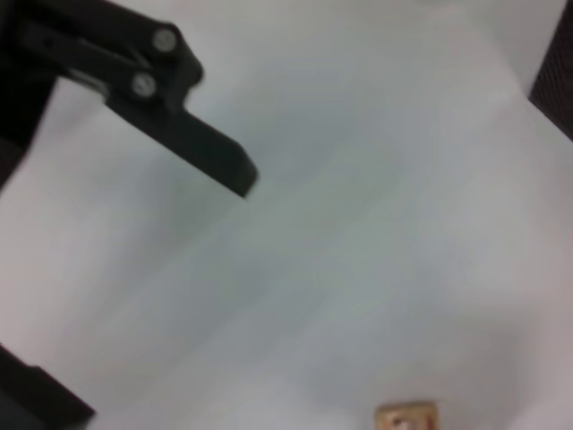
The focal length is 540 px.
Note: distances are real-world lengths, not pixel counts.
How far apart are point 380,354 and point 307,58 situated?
12.6 cm

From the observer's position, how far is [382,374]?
203 mm

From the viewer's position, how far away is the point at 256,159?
0.761 feet

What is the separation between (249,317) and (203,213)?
0.049m

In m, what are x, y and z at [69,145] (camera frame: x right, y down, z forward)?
(-0.105, -0.033, 0.257)

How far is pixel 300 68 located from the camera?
23.4cm

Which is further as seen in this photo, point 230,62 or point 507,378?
point 230,62

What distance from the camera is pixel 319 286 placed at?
21.5 centimetres

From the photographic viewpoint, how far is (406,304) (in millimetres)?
205

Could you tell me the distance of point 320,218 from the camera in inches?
8.66

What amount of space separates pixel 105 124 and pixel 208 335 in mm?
110

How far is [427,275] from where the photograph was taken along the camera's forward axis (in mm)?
205

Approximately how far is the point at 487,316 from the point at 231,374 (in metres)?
0.101

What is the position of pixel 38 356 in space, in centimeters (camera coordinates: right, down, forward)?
(-11.2, 6.2, 24.1)

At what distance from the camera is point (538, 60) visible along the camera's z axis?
20.9 centimetres

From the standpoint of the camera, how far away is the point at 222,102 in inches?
9.47

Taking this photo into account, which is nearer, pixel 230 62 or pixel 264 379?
pixel 264 379

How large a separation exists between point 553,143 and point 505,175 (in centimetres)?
2.0

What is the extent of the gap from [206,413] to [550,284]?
0.456ft

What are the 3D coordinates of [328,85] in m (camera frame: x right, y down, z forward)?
(0.015, -0.055, 0.229)
